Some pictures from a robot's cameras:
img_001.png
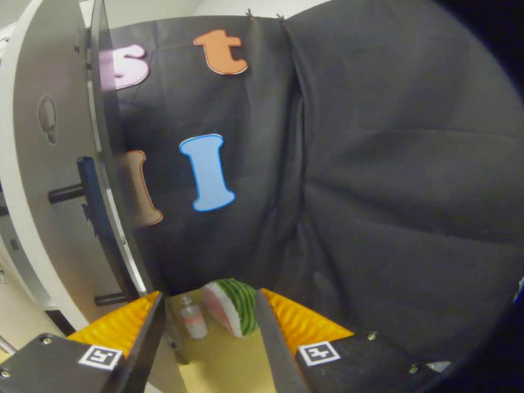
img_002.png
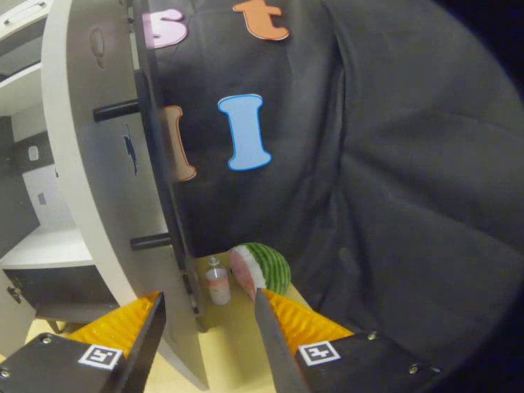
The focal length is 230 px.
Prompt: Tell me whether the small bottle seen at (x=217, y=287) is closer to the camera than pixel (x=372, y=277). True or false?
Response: true

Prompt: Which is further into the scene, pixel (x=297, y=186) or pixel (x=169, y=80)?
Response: Pixel (x=297, y=186) is further.

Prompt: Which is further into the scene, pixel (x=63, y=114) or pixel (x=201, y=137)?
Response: The farther one is pixel (x=201, y=137).

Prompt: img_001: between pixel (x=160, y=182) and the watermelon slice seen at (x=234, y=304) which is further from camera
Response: I'd go with pixel (x=160, y=182).

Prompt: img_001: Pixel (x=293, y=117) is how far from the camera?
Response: 76.9 cm or so.

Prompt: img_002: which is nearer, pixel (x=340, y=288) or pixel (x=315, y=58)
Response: It's pixel (x=315, y=58).

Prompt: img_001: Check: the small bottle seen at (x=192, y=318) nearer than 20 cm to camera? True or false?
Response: false

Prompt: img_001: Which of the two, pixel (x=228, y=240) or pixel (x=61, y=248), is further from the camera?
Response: Pixel (x=228, y=240) is farther.

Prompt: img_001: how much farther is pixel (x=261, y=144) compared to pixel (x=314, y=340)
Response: Depth difference is 65.0 cm.

